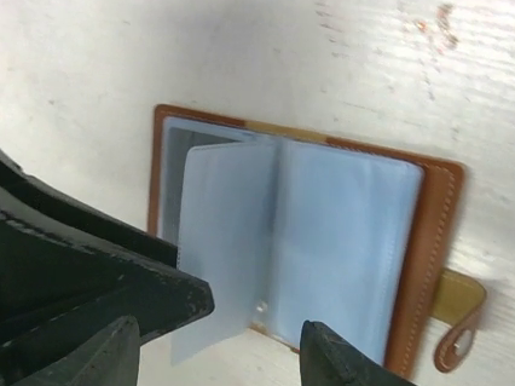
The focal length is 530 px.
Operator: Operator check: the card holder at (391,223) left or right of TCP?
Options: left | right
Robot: right
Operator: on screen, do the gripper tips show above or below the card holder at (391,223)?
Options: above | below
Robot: below
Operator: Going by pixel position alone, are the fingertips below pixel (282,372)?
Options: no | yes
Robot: no
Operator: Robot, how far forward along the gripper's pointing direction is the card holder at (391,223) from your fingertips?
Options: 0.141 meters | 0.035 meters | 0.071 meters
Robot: 0.071 meters
